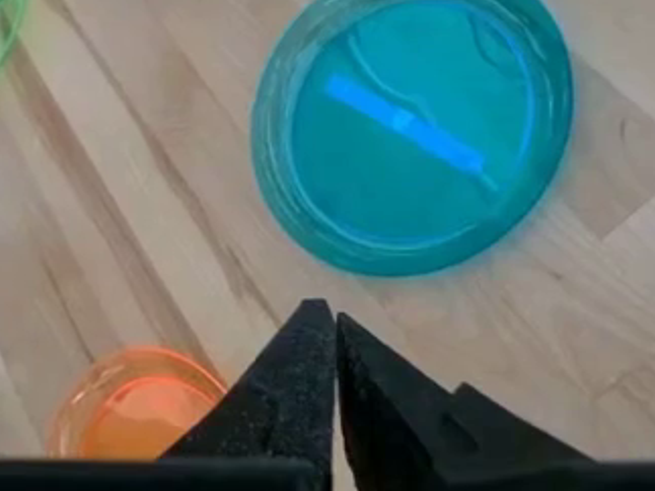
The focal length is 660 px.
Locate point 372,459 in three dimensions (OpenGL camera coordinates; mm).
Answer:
(5, -26, -81)

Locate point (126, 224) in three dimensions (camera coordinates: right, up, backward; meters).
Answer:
(-0.124, 0.013, -0.393)

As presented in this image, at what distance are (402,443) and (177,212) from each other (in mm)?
326

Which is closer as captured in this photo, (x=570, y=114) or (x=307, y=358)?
(x=307, y=358)

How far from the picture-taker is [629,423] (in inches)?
10.68

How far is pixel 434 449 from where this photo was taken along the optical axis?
63 millimetres

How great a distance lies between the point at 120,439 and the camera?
1.238ft

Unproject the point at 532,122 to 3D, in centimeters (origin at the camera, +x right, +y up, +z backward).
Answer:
(8.8, 5.4, -29.4)

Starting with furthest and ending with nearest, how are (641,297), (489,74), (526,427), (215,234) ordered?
(215,234), (489,74), (641,297), (526,427)

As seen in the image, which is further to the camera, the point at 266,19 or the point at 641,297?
the point at 266,19

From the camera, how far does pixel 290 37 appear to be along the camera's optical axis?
0.346m

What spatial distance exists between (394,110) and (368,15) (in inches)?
2.12

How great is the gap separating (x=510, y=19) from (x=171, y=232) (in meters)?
0.213

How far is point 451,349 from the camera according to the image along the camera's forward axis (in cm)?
30.3

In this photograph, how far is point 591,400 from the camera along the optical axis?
278 mm

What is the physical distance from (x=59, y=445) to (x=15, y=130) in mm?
222

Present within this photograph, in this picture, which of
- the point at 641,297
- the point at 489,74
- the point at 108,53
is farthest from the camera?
the point at 108,53

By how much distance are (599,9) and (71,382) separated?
0.352 m

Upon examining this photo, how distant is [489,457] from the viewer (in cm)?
6.1

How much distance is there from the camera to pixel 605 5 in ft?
0.949

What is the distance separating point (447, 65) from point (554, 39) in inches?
1.91

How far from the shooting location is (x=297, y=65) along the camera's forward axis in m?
0.346

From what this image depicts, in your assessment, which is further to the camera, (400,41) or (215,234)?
(215,234)
